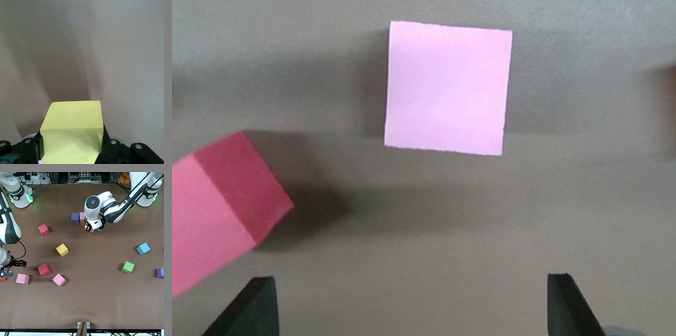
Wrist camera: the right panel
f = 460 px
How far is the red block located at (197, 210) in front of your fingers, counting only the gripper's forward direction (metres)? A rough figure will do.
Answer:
around 0.08 m
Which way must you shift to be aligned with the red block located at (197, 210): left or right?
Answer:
left
